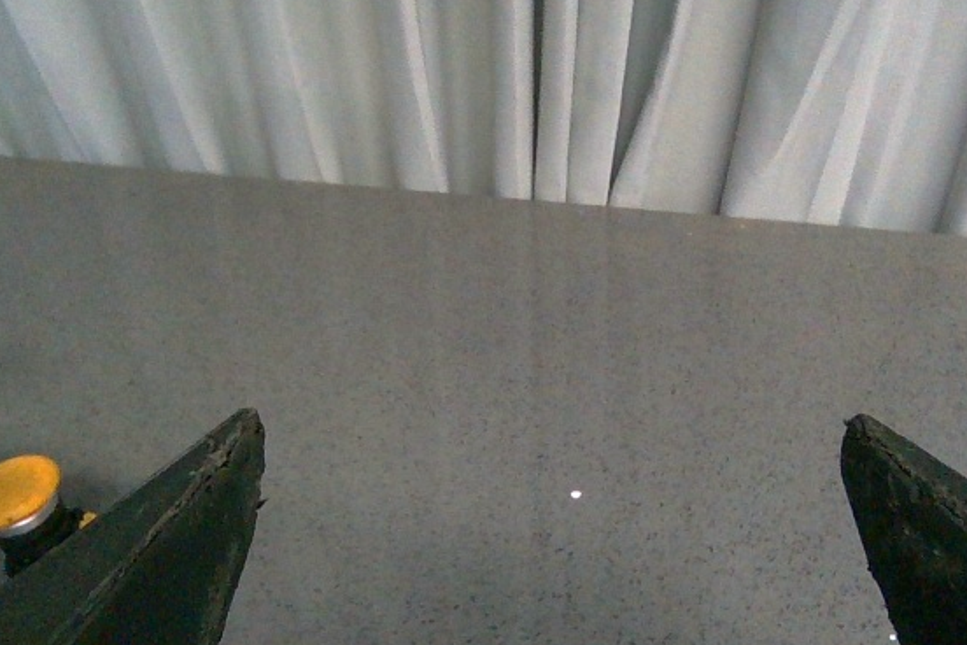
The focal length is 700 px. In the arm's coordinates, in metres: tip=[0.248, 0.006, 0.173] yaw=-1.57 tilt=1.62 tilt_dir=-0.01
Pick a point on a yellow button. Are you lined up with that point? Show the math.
Yellow button: pixel (18, 486)
Where the gripper would land if lowered straight down: below the picture
Offset right in the picture ~ -0.220 m
Offset up in the picture ~ 0.146 m
Picture right, in the arm's axes = (cos(yaw), sin(yaw)) = (cos(-1.57), sin(-1.57)) = (0.001, -1.000)
Picture up, in the arm's axes = (-sin(yaw), cos(yaw)) = (1.000, 0.001)
Move = offset right * picture right + offset up * picture up = -0.220 * (0.001, -1.000) + 0.146 * (1.000, 0.001) = (0.146, 0.220) m
Goal = tip + move = (0.248, 0.006) + (0.146, 0.220) = (0.394, 0.226) m
Distance to move = sqrt(0.146**2 + 0.220**2) = 0.264 m
Lined up (within 0.02 m)? 0.264 >= 0.02, so no
